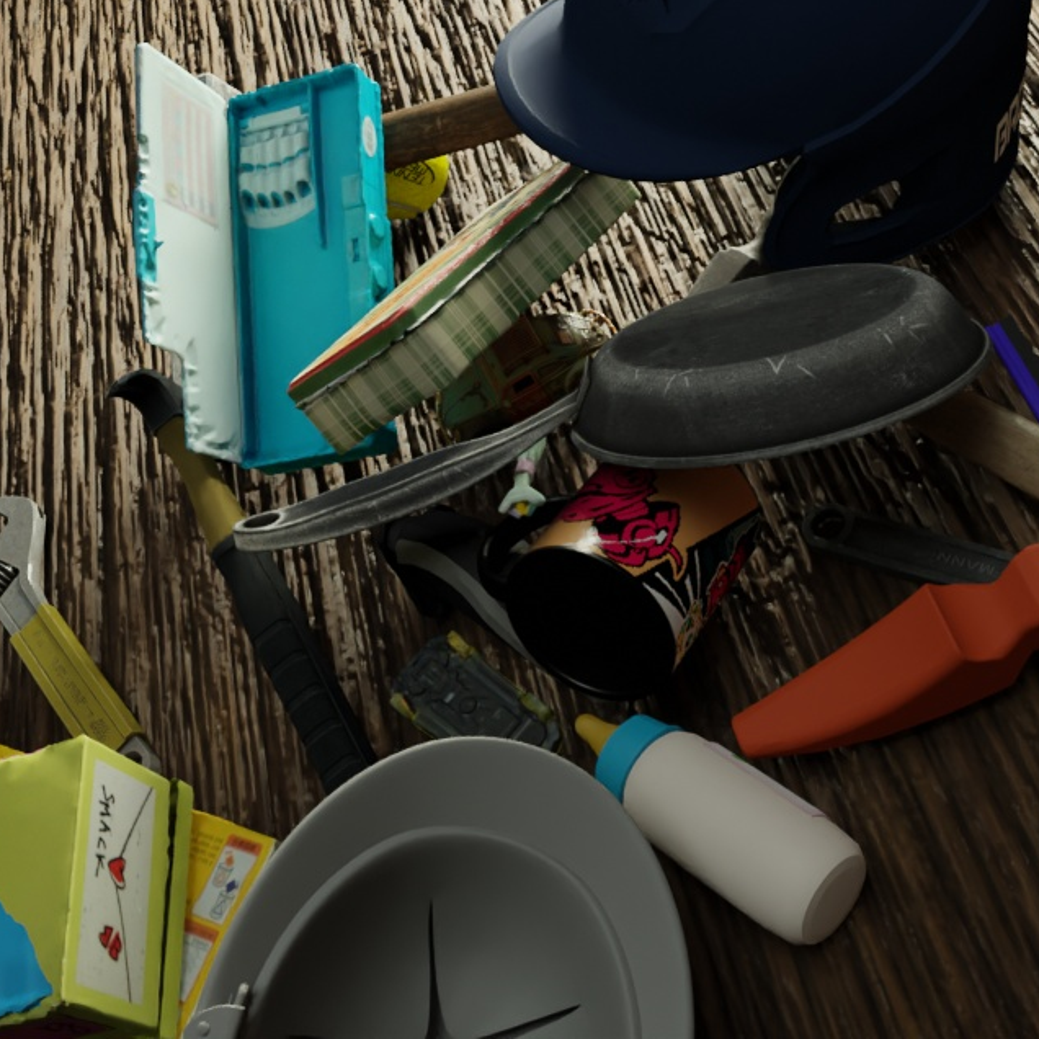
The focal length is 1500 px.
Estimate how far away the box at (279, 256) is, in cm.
81.9
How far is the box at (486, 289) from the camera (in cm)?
78.9
